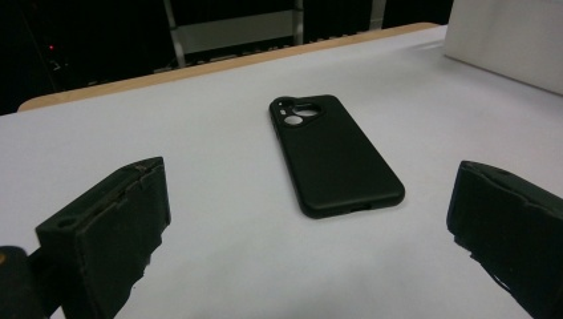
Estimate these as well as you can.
Tell which is farther away: the spot at (311, 138) or the spot at (27, 56).
a: the spot at (311, 138)
b: the spot at (27, 56)
-> b: the spot at (27, 56)
Can you see whether the spot at (61, 122) or the spot at (460, 258) is farther from the camera?
a: the spot at (460, 258)
b: the spot at (61, 122)
-> b: the spot at (61, 122)
Checking: how far is the spot at (187, 117) from my camera right now?
a: 0.50 meters
b: 0.31 meters
-> b: 0.31 meters
